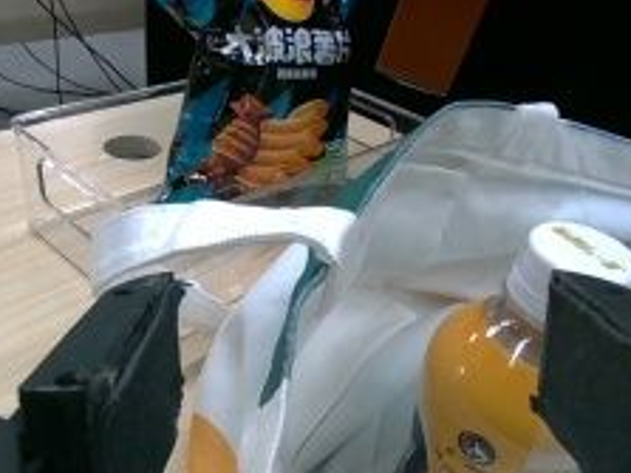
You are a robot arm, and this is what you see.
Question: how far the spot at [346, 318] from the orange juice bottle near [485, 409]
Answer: Approximately 19.0 cm.

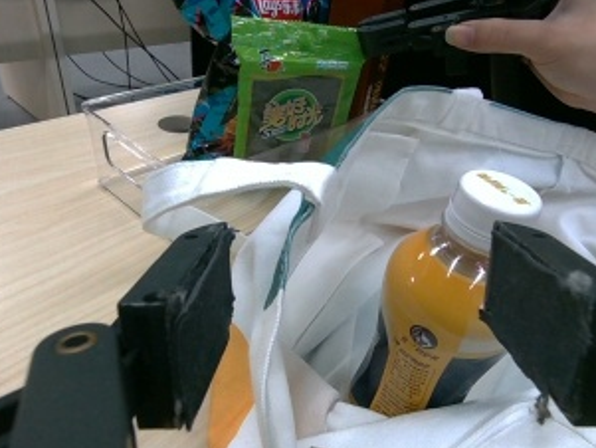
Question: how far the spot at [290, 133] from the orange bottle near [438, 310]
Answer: Approximately 26.6 cm.

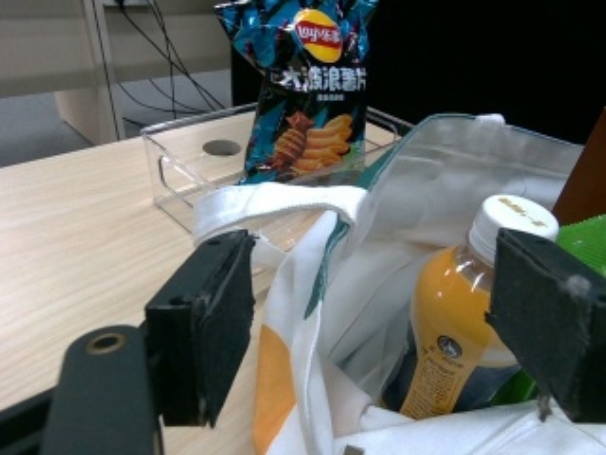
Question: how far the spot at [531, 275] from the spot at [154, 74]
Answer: Approximately 183.3 cm.

